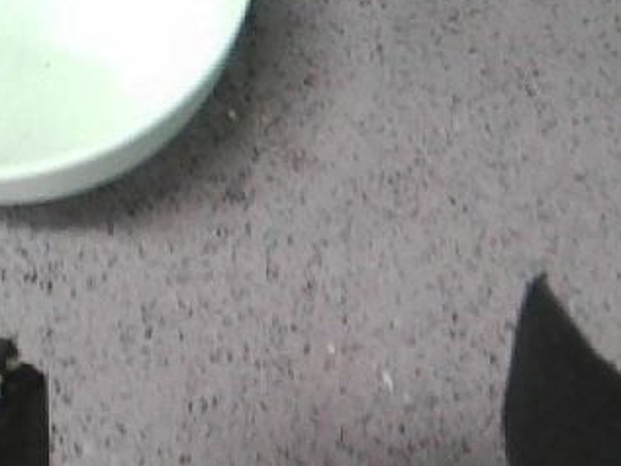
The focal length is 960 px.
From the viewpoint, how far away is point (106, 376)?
0.865ft

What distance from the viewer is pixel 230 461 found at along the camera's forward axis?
10.14 inches

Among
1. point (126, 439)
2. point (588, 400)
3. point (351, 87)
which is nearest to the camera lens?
point (588, 400)

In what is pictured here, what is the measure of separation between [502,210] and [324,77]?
0.227ft

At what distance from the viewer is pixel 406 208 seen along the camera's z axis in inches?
11.36

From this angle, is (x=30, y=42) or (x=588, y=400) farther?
(x=30, y=42)

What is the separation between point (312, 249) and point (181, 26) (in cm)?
8.2

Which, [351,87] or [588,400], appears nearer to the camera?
[588,400]

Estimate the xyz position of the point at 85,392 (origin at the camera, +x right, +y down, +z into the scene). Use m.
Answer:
(-0.061, 0.043, 0.262)

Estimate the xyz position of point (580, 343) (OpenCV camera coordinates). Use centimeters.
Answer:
(2.9, 1.2, 10.9)

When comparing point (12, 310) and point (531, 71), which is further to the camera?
point (531, 71)

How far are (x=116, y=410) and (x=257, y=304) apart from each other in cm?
4.8

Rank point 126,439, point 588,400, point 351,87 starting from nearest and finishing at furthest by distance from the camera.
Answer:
point 588,400 < point 126,439 < point 351,87

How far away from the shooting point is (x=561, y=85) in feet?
1.013

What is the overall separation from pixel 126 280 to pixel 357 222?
69 mm

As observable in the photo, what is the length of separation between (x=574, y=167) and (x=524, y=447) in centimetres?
19.9

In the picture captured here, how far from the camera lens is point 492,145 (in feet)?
0.980

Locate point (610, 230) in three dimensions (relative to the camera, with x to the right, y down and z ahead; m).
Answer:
(0.087, -0.001, 0.290)

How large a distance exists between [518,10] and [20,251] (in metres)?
0.177

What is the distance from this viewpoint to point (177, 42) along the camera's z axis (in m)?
0.299

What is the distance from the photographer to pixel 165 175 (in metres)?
0.289

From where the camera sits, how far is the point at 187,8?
0.295 m

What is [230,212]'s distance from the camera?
0.935 ft
